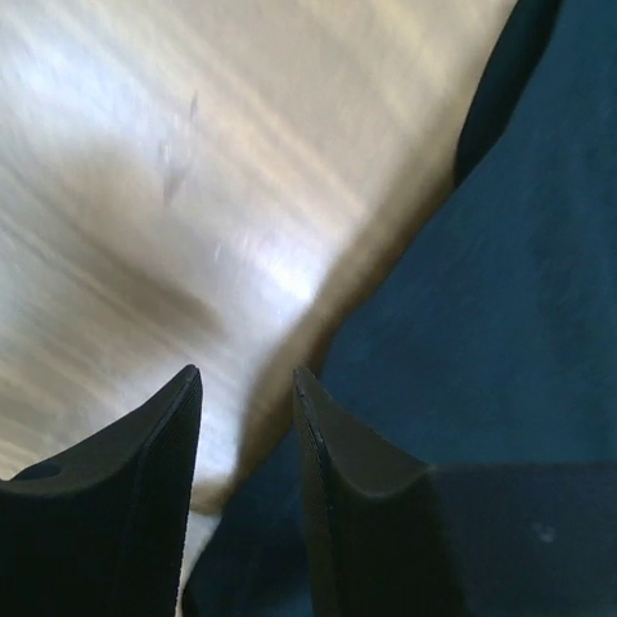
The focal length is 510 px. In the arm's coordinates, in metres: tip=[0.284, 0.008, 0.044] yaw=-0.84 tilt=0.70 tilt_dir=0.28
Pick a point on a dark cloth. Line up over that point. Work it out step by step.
Dark cloth: at (514, 341)
Going straight down, the gripper lands at: (214, 345)
Offset right in the picture ≈ 0.138 m
Offset up in the picture ≈ -0.012 m
Picture right, in the arm's axes = (cos(yaw), sin(yaw)) = (cos(-0.84), sin(-0.84)) = (0.667, -0.745)
Picture up, in the arm's axes = (-sin(yaw), cos(yaw)) = (0.745, 0.667)
Move = offset right * picture right + offset up * picture up = 0.138 * (0.667, -0.745) + (-0.012) * (0.745, 0.667) = (0.083, -0.111) m
New position = tip + move = (0.284, 0.008) + (0.083, -0.111) = (0.367, -0.103) m
Length of the move = sqrt(0.083^2 + (-0.111)^2) = 0.139 m
Lined up to begin with (within 0.02 m)? 0.139 >= 0.02, so no
